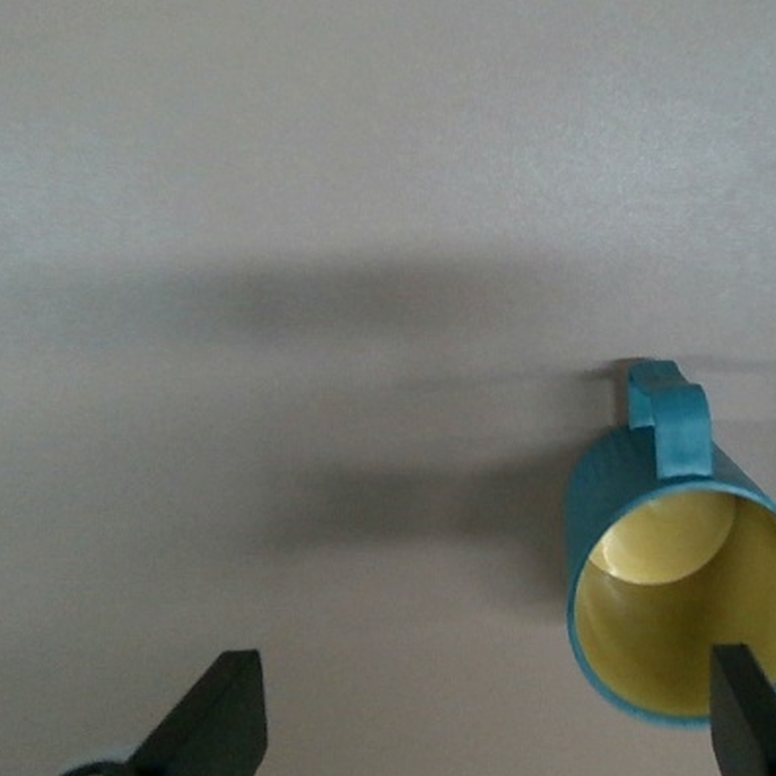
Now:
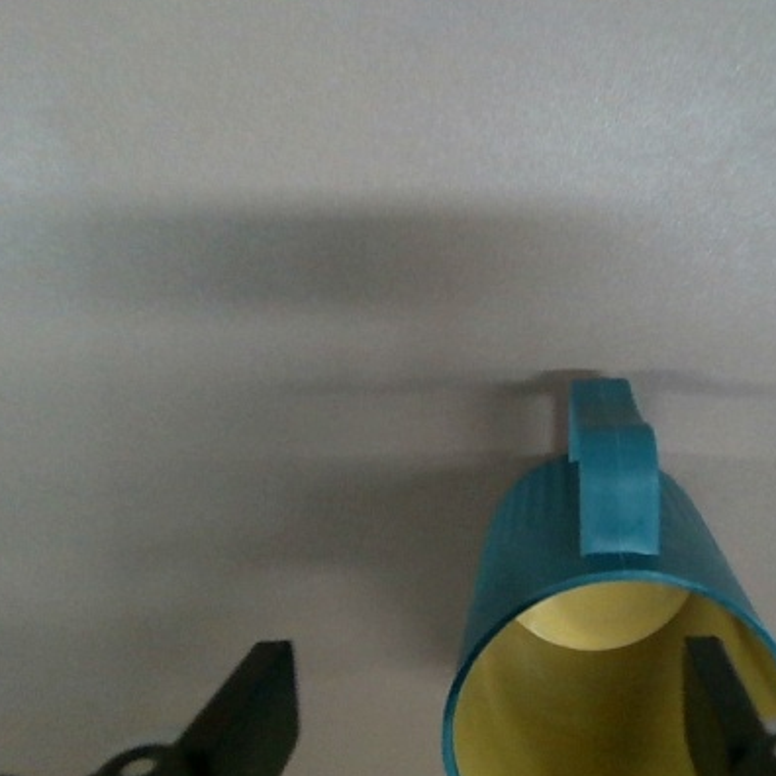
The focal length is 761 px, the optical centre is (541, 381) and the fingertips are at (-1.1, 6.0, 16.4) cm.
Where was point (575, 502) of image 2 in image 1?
[649, 445]
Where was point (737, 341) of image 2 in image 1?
[755, 328]
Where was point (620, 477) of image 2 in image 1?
[681, 420]
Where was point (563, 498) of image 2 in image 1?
[632, 451]
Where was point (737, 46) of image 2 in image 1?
[740, 103]
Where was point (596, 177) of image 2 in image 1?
[635, 209]
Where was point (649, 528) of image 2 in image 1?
[705, 456]
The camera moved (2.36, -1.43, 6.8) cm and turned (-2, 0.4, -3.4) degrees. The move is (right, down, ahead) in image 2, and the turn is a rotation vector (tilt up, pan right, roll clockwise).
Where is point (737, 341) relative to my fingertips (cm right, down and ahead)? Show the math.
In image 1: (755, 328)
Lens distortion: small
Corrected for the turn = (755, 328) rotated by (2, -0.4, 3.4) degrees = (753, 314)
Parallax in y = 314 − 341 = -27 px
Pixels from centre = 314 − 381 = -67 px
Depth = (focal length × move down − pixels from centre × move ahead) ÷ parallax = (761 × (-1.43) − (-67) × 6.8) ÷ (-27) = (-1088.23 − (-455.6)) ÷ (-27) = -632.63 ÷ (-27) = 23.4 cm
Right of the camera = (x − centre x) × depth ÷ focal length = (737 − 541) × 23.4 ÷ 761 = 6.0 cm
Down from the camera = (y − centre y) × depth ÷ focal length = (341 − 381) × 23.4 ÷ 761 = -1.2 cm
Offset = (right, down, depth) − fingertips = (6.0, -1.2, 23.4) − (-1.1, 6.0, 16.4) = (7.1, -7.2, 7.0) cm
Between the fingers? no
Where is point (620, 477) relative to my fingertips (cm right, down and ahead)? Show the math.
In image 1: (681, 420)
Lens distortion: small
Corrected for the turn = (681, 420) rotated by (2, -0.4, 3.4) degrees = (674, 401)
Parallax in y = 401 − 477 = -76 px
Pixels from centre = 401 − 381 = 20 px
Depth = (focal length × move down − pixels from centre × move ahead) ÷ parallax = (761 × (-1.43) − 20 × 6.8) ÷ (-76) = (-1088.23 − 136) ÷ (-76) = -1224.23 ÷ (-76) = 16.1 cm
Right of the camera = (x − centre x) × depth ÷ focal length = (620 − 541) × 16.1 ÷ 761 = 1.7 cm
Down from the camera = (y − centre y) × depth ÷ focal length = (477 − 381) × 16.1 ÷ 761 = 2.0 cm
Offset = (right, down, depth) − fingertips = (1.7, 2.0, 16.1) − (-1.1, 6.0, 16.4) = (2.8, -4.0, -0.3) cm
Between the fingers? no
